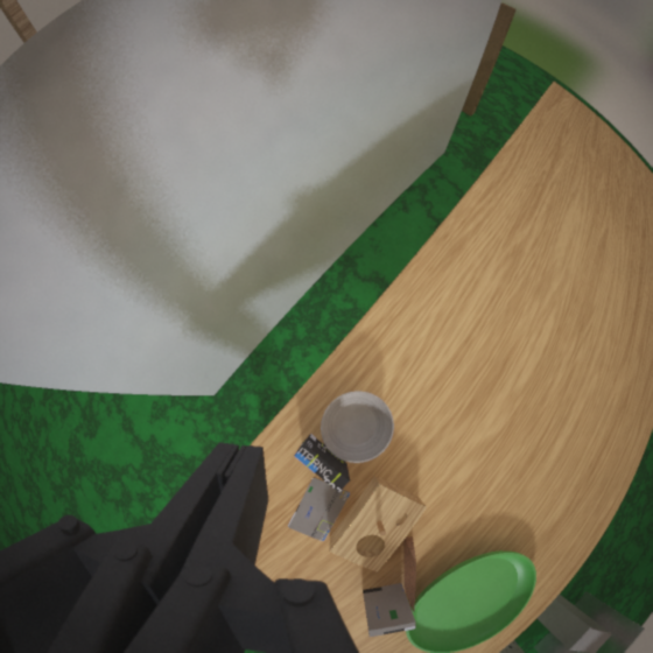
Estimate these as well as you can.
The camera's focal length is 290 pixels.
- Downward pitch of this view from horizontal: 77 degrees
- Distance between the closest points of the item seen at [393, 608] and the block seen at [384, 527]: 0.06 metres
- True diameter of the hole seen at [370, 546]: 0.04 metres
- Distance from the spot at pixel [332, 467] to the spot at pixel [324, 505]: 0.11 metres
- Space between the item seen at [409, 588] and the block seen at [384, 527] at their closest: 0.02 metres
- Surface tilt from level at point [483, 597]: 0 degrees
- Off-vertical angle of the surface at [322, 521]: 90 degrees
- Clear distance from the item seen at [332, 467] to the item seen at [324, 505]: 0.02 metres
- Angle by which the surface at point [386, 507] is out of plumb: 90 degrees
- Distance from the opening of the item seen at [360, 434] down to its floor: 0.03 metres
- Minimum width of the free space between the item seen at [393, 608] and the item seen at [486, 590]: 0.02 metres
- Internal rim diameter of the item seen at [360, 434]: 0.08 metres
